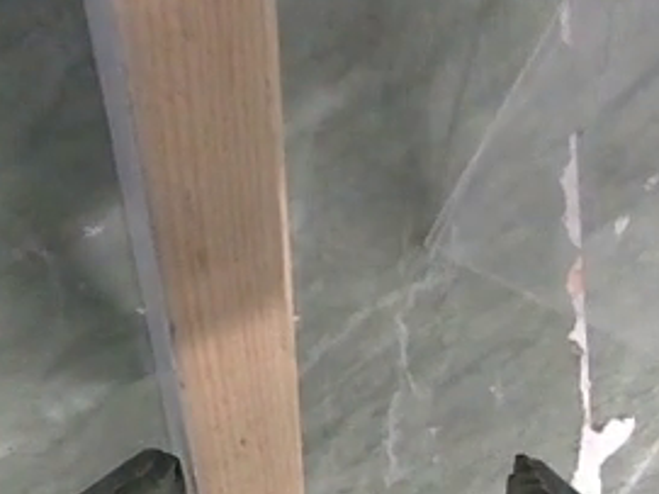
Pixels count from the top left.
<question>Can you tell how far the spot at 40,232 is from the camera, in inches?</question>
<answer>5.4</answer>
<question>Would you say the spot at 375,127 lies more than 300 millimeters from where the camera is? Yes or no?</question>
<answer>No.</answer>
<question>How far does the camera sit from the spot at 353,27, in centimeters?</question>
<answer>13.4</answer>
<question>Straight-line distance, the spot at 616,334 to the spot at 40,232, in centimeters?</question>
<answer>11.2</answer>
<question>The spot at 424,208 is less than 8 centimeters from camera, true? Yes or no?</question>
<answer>No.</answer>
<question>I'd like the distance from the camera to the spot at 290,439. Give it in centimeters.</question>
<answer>15.5</answer>
